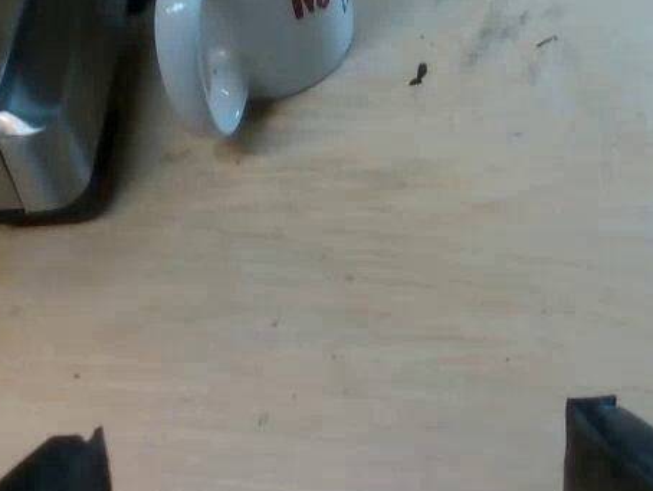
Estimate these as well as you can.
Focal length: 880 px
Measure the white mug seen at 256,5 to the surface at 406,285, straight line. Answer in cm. 12.2
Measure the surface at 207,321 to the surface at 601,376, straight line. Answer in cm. 14.3
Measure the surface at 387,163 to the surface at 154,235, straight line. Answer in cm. 10.0
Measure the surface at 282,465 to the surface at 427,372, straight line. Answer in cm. 6.0
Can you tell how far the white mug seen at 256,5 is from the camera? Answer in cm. 34.3
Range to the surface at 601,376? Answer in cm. 29.8
